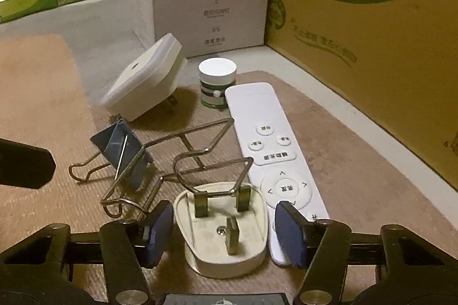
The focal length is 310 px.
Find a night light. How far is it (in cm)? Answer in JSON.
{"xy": [144, 83], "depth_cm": 20.9}
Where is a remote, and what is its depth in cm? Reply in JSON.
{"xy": [268, 144], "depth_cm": 20.5}
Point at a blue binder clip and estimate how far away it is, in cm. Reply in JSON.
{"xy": [121, 146], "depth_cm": 17.2}
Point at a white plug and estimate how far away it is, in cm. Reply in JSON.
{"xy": [224, 234], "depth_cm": 14.7}
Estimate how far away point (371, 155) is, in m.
0.222
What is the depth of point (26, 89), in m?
0.276
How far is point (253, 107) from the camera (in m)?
0.231
